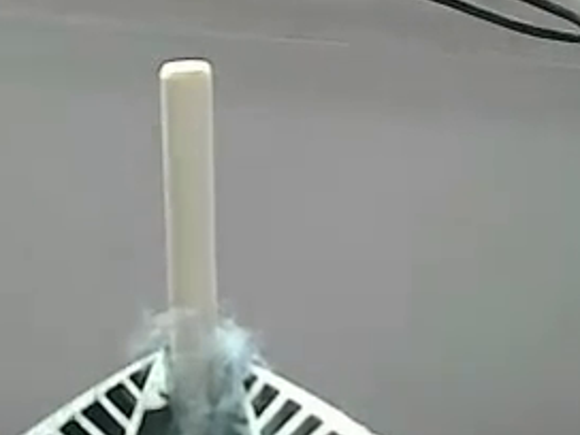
Quick one: depth of the surface at [90, 256]?
Options: 77.1 inches | 25.9 inches | 44.7 inches | 15.0 inches
15.0 inches
What distance separates the surface at [126, 350] from the camera?
Options: 16.3 inches | 3.9 inches | 8.0 inches | 33.2 inches
16.3 inches
Depth of the surface at [564, 254] from the viewer?
Options: 17.1 inches | 2.4 inches | 4.6 inches | 8.9 inches
17.1 inches
How much distance separates the camera from the surface at [180, 52]?
Options: 5.6 inches | 20.5 inches | 8.6 inches | 13.3 inches
13.3 inches
Find the distance between the surface at [487, 335] and the camera.
Options: 5.9 inches | 31.2 inches | 10.3 inches | 17.9 inches
17.9 inches
